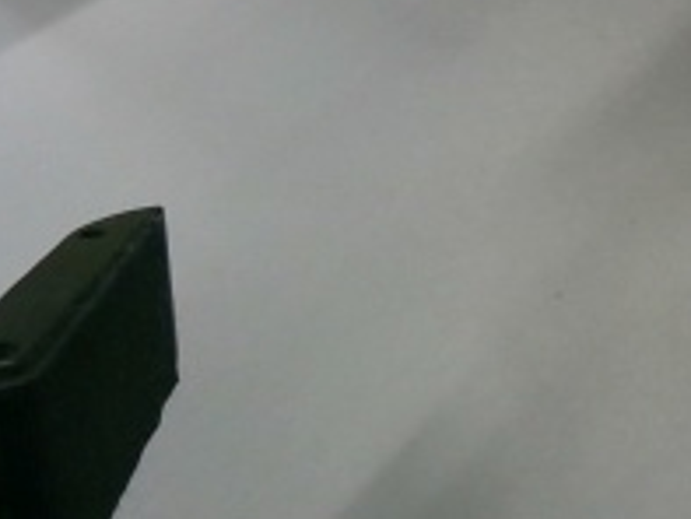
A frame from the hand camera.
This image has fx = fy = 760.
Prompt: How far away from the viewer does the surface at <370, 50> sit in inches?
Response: 8.9 inches

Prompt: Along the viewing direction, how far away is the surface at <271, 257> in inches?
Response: 7.3 inches

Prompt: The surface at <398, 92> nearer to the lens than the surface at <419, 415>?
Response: nope

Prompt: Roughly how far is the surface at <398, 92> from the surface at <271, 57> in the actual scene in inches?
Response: 1.7 inches

